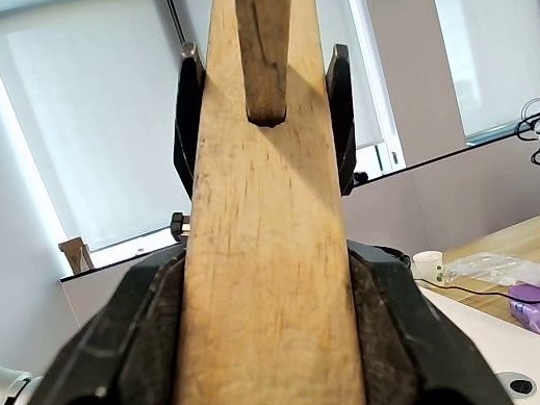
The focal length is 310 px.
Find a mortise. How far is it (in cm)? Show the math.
Position in the image: (265, 73)
Endpoints: (240, 53), (287, 53)
Apparent size = 287 − 240 = 47 px
True size ≈ 1.1 cm
Distance = focal length × true size / apparent size = 310 × 1.1 / 47 = 7.3 cm
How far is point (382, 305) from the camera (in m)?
0.062
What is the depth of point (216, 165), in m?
0.088
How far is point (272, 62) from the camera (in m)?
0.078
